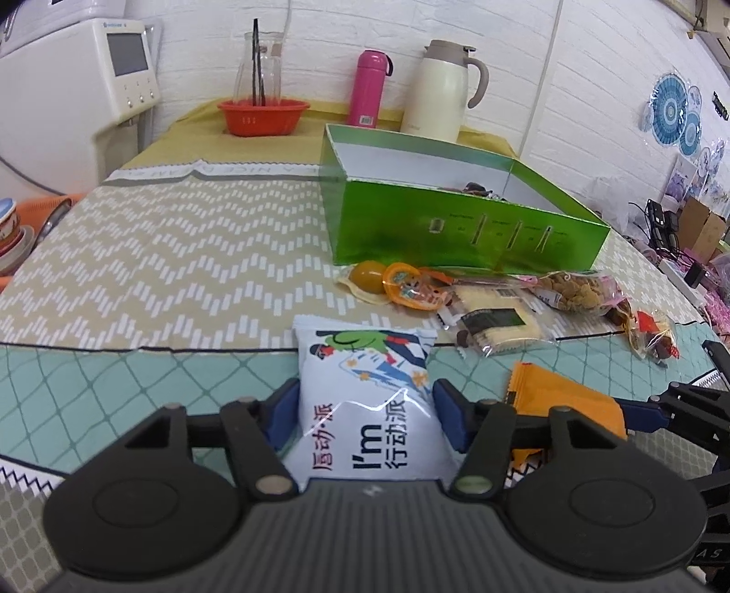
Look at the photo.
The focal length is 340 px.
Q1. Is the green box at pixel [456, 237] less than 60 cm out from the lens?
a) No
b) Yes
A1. b)

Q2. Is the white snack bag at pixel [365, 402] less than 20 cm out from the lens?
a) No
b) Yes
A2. b)

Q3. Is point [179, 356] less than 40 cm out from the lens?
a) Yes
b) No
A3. a)

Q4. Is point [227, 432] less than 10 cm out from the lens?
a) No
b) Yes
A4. b)

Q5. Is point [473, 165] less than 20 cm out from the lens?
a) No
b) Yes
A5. a)

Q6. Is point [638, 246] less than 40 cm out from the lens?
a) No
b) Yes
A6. a)

